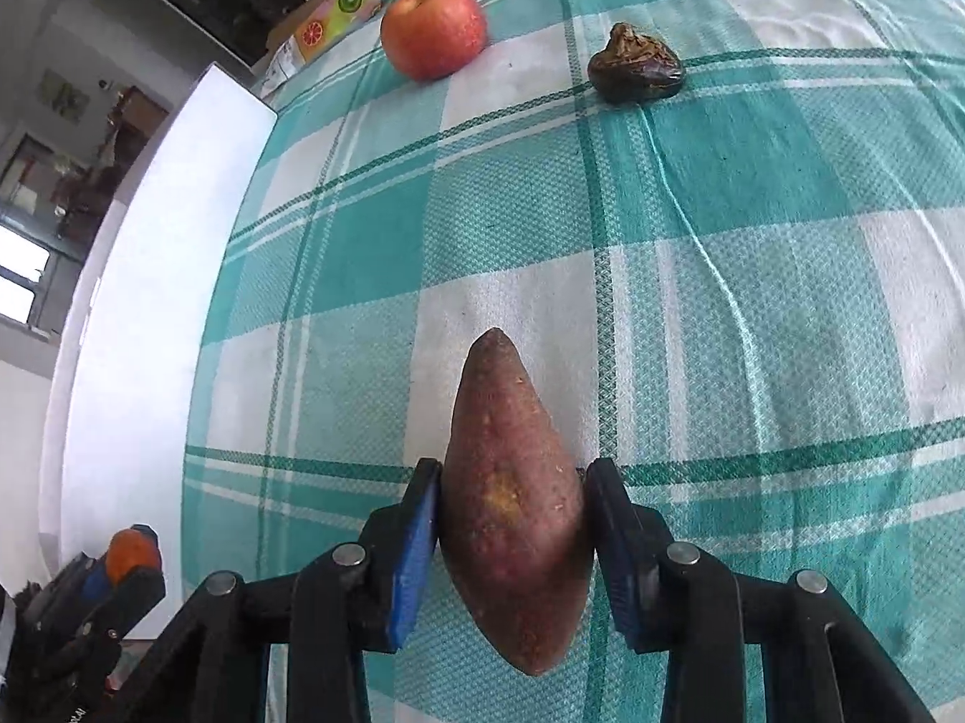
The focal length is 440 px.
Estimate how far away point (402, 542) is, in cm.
8.1
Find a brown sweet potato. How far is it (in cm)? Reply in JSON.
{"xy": [514, 532], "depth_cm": 9.2}
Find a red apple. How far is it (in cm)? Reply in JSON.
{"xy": [433, 32], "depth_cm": 20.3}
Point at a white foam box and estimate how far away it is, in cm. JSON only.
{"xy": [149, 267], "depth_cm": 23.8}
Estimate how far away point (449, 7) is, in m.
0.196
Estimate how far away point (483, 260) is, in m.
0.176
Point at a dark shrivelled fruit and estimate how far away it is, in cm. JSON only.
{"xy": [636, 64], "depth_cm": 14.3}
